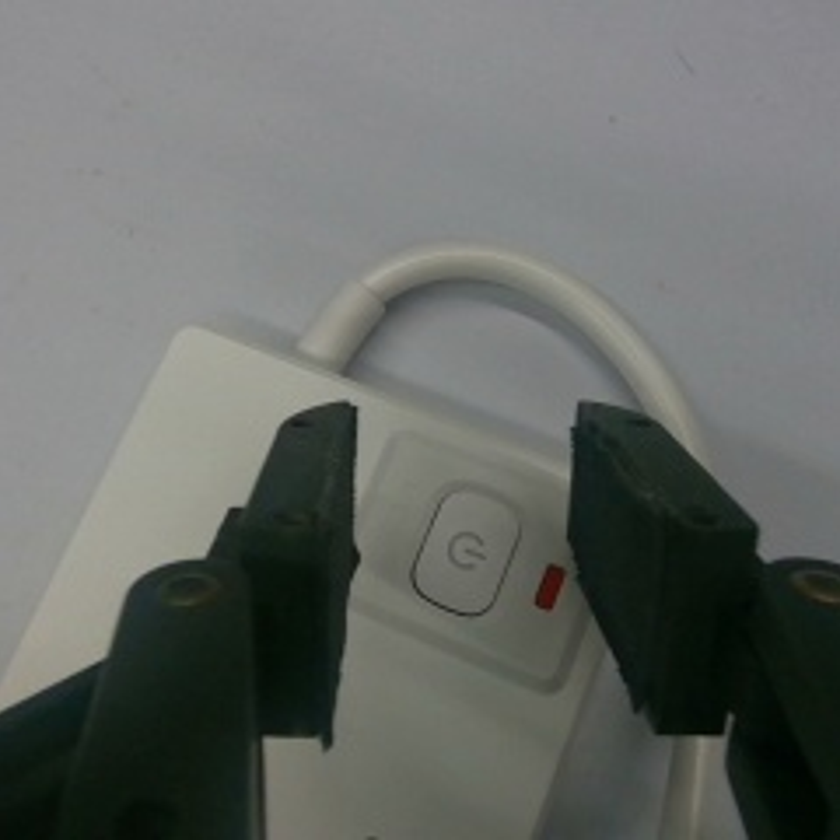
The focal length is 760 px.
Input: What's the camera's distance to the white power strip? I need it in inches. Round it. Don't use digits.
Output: Four inches.
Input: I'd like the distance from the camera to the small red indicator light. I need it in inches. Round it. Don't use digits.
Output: Four inches.
